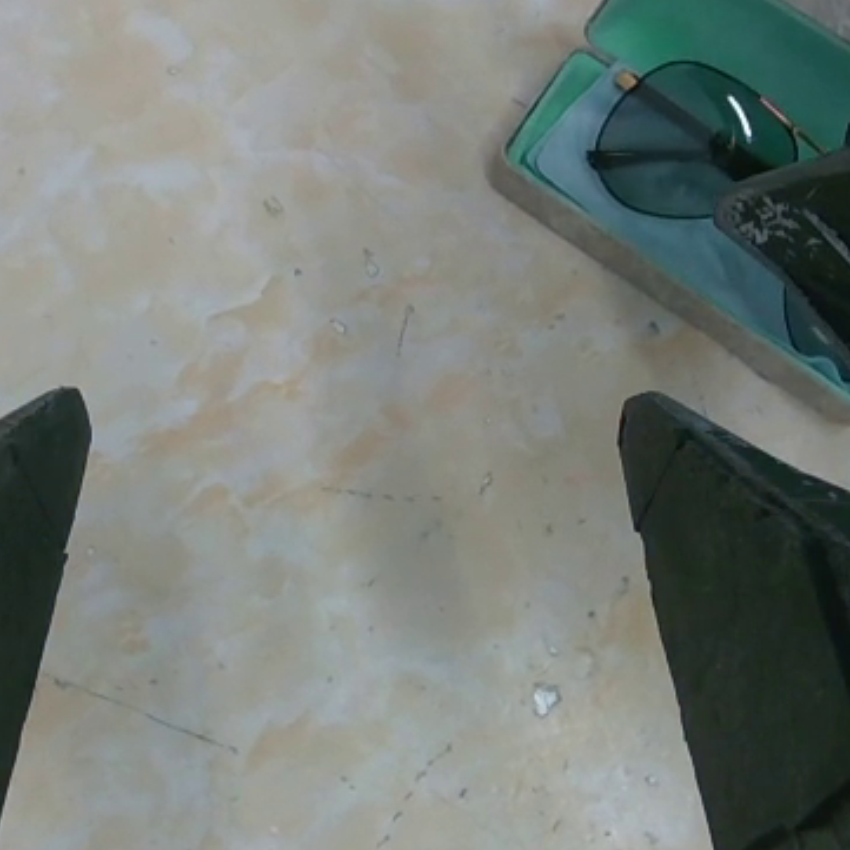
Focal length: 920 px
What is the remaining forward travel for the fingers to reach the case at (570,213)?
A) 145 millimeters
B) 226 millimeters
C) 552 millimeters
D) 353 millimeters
A)
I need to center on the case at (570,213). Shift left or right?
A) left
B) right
B)
